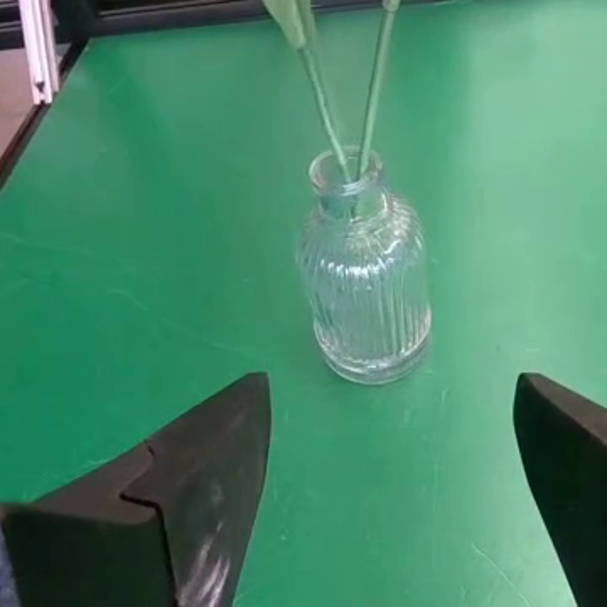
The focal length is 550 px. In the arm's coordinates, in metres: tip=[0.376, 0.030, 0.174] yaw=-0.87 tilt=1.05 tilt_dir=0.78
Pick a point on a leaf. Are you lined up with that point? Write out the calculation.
Leaf: pixel (300, 31)
Spot straight below the gripper: (423, 589)
Gap right in the picture ≈ -0.024 m
Gap up in the picture ≈ 0.143 m
Picture right, in the arm's axes = (cos(yaw), sin(yaw)) = (cos(-0.87), sin(-0.87)) = (0.645, -0.764)
Picture up, in the arm's axes = (-sin(yaw), cos(yaw)) = (0.764, 0.645)
Move = gap right × picture right + gap up × picture up = -0.024 × (0.645, -0.764) + 0.143 × (0.764, 0.645) = (0.094, 0.111) m
New position = tip + move = (0.376, 0.030) + (0.094, 0.111) = (0.470, 0.141) m
Distance to move = √(0.094² + 0.111²) = 0.145 m
Lined up (within 0.02 m)? 0.145 ≥ 0.02, so no
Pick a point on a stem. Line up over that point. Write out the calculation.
Stem: pixel (346, 174)
Spot straight below the gripper: (423, 589)
Gap right in the picture ≈ -0.015 m
Gap up in the picture ≈ 0.121 m
Picture right, in the arm's axes = (cos(yaw), sin(yaw)) = (cos(-0.87), sin(-0.87)) = (0.645, -0.764)
Picture up, in the arm's axes = (-sin(yaw), cos(yaw)) = (0.764, 0.645)
Move = gap right × picture right + gap up × picture up = -0.015 × (0.645, -0.764) + 0.121 × (0.764, 0.645) = (0.083, 0.090) m
New position = tip + move = (0.376, 0.030) + (0.083, 0.090) = (0.459, 0.120) m
Distance to move = √(0.083² + 0.090²) = 0.122 m
Lined up to begin with (within 0.02 m)? 0.122 ≥ 0.02, so no
